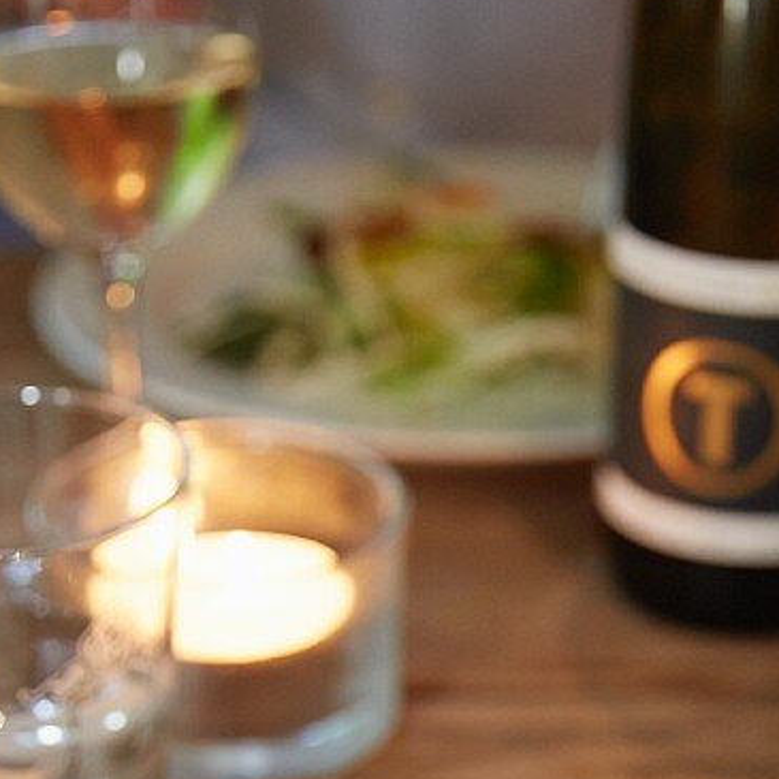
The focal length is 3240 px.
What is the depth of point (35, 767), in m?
0.685
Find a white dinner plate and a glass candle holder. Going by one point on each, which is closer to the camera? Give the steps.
White dinner plate: pixel (329, 391), depth ≈ 89.5 cm
Glass candle holder: pixel (284, 605), depth ≈ 73.7 cm
Comparison: 73.7 < 89.5
Closer to the camera: glass candle holder
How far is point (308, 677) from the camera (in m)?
0.738
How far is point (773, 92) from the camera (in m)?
0.783
